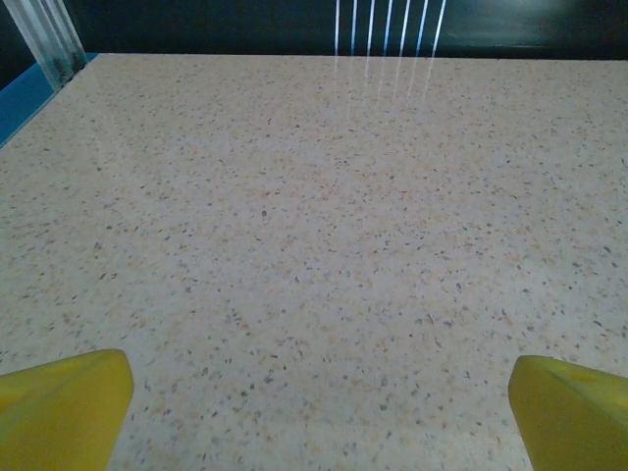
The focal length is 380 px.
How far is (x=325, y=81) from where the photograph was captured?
0.373 m

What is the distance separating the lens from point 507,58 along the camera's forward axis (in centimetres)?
43.4

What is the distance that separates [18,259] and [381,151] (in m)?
0.252

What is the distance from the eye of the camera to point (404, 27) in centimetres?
41.5

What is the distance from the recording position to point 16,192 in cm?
26.7

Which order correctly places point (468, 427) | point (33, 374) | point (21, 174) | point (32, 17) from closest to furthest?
1. point (33, 374)
2. point (468, 427)
3. point (21, 174)
4. point (32, 17)

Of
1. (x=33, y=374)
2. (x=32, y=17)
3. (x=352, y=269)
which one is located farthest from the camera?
(x=32, y=17)

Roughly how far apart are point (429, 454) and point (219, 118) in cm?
29.0

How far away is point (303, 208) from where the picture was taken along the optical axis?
25.4 cm

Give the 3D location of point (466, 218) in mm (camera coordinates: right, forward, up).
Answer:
(99, 246, 11)

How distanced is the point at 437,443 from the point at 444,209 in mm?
144

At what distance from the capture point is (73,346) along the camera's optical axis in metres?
0.189

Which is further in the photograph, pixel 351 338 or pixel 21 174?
pixel 21 174

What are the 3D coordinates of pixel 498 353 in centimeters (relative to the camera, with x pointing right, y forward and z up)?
(9.0, 18.4, -5.8)

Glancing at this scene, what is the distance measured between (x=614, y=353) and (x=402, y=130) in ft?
0.684

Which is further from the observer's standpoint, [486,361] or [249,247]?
[249,247]

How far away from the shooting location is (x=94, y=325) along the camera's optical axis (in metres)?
0.197

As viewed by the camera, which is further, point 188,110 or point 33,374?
point 188,110

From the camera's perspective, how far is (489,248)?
22.9 centimetres

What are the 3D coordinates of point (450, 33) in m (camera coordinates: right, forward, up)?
(0.151, 0.417, 0.222)

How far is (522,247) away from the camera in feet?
0.751

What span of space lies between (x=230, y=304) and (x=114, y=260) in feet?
0.262

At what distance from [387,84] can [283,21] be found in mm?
149
